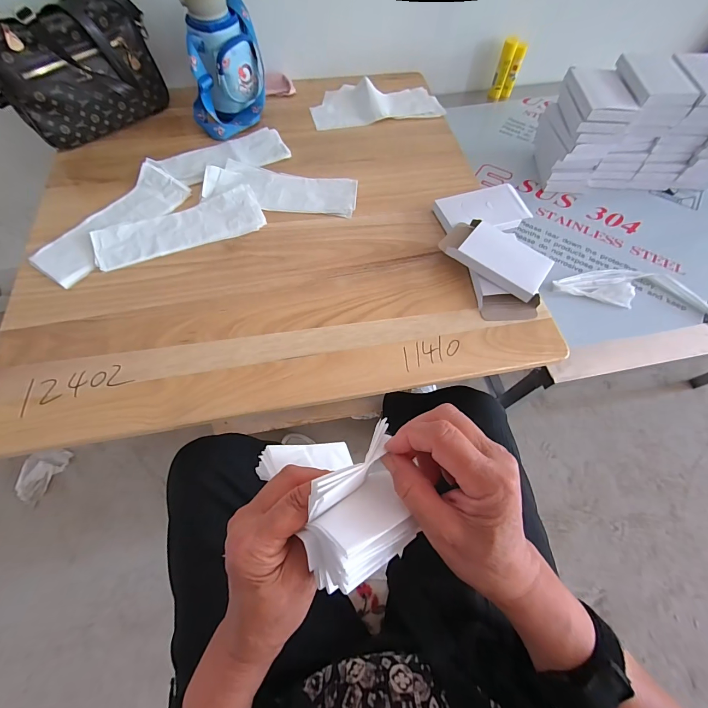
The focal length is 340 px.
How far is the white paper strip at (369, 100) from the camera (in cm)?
73.4
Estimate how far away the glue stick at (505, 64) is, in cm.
83.0
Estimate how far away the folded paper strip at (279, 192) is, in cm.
60.7
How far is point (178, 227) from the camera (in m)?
0.551
